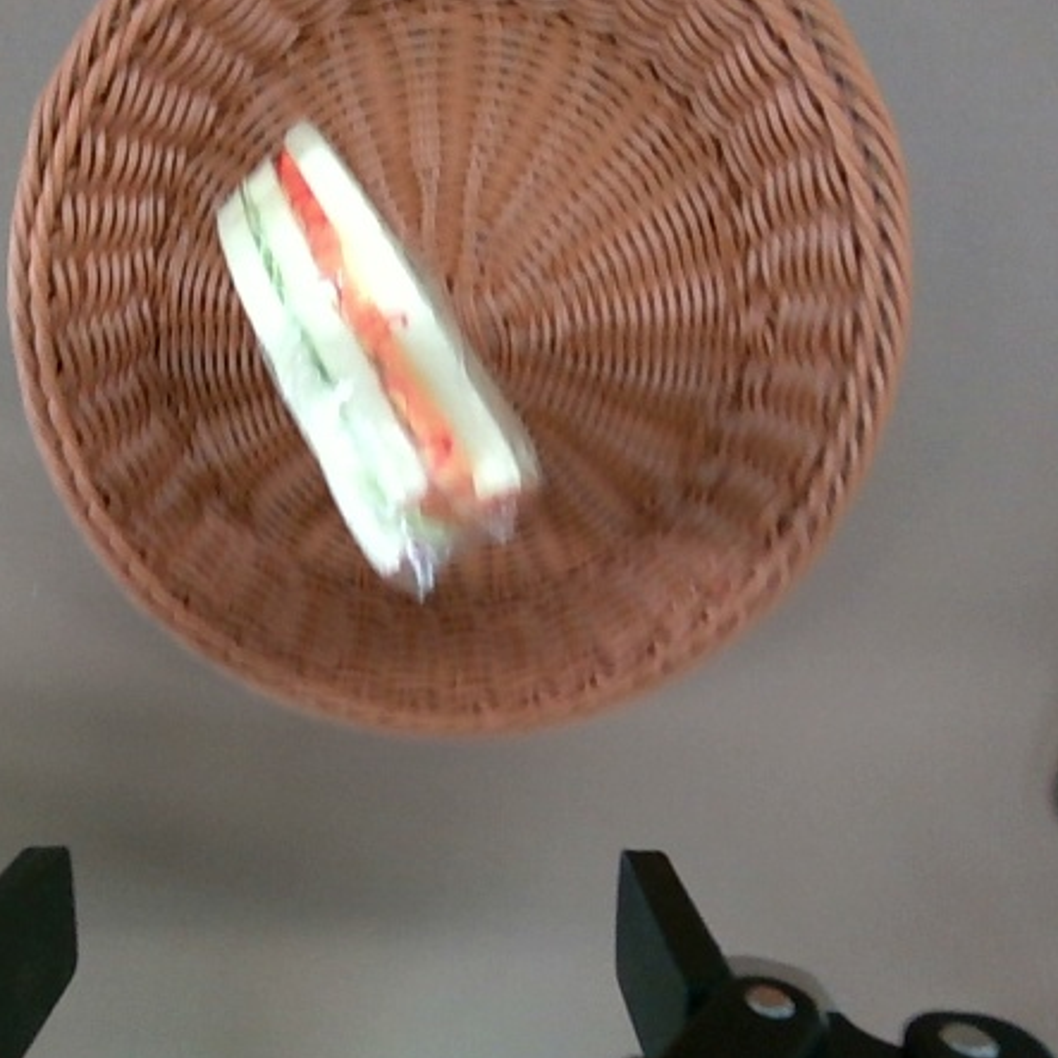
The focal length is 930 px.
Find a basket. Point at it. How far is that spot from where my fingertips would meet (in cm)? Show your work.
Where the fingertips would meet: pixel (353, 863), depth ≈ 16.3 cm
Basket: pixel (724, 531), depth ≈ 34.7 cm
Forward = object depth − fingertip depth = 34.7 − 16.3 = 18.4 cm
Right of the fingertips ≈ 12.6 cm
Down from the fingertips ≈ -6.6 cm
Distance = √(forward² + right² + down²) = √(18.4² + 12.6² + (-6.6)²) = 23.3 cm
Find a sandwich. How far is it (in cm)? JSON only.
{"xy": [364, 354], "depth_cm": 26.4}
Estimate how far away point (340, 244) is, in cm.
27.6
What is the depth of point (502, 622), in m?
0.378
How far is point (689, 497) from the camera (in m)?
0.362
